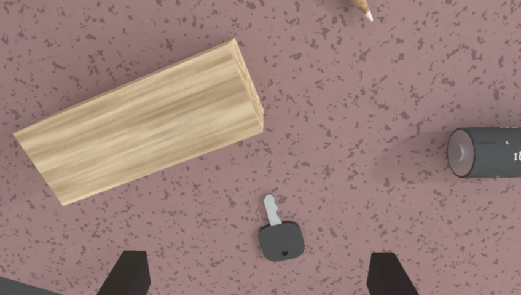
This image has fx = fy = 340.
(1) The battery — how much sideways and how much up or down to line up, in cm?
Solution: It needs 10.8 cm right and 2.7 cm up.
(2) Please report the left/right offset of the key from the gripper. Measure in cm.
Solution: Close to 1.2 cm right.
(3) how far left-right is the block relative to the hand
Measure in cm.
Solution: Maybe 4.8 cm left.
(4) How far should you strafe to line up with the surface at (x=316, y=179), in cm?
Solution: About 3.3 cm right, I think.
(5) What left-right shift would put the TCP in line with the surface at (x=117, y=246), in cm?
Solution: About 9.0 cm left.
(6) Work out how far the battery is from the camera's viewpoint. Measure in cm.
Solution: I'd say 16.1 cm.
